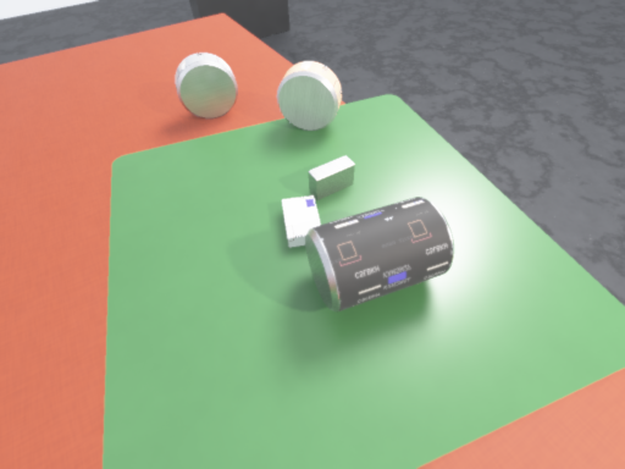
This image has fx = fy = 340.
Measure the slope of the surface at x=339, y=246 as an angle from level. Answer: 11 deg
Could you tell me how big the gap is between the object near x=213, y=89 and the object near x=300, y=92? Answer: 7 cm
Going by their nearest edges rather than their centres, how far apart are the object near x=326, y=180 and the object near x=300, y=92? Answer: 9 cm
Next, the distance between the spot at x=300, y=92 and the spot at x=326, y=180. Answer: 14 cm
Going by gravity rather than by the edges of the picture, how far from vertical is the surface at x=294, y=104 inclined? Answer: 0 deg
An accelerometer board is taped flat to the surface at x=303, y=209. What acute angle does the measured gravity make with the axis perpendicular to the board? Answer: 0 deg
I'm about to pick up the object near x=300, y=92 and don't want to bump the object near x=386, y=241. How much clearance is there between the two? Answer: 19 cm
